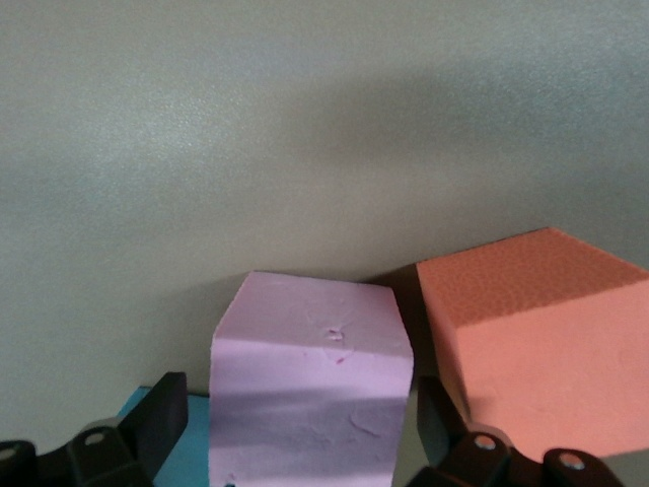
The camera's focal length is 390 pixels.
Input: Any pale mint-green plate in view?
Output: Nope.
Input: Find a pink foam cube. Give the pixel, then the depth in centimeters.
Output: (309, 391), 12.5 cm
